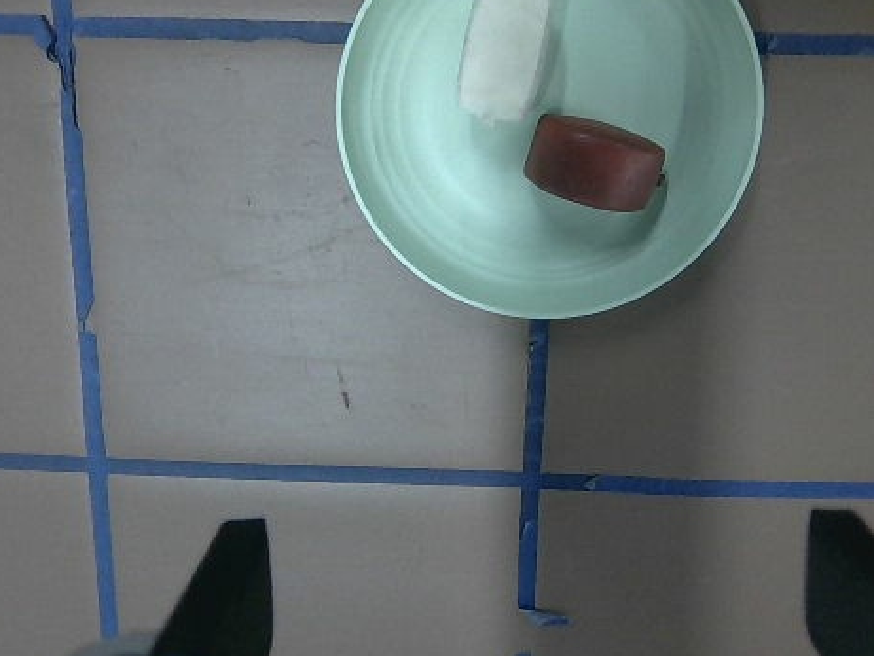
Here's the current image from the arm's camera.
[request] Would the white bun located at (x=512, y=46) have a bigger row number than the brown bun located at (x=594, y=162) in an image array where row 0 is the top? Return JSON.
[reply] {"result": "no"}
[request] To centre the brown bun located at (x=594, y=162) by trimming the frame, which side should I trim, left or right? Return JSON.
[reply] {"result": "left"}
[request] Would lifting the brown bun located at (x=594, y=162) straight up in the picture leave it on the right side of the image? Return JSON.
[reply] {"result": "yes"}
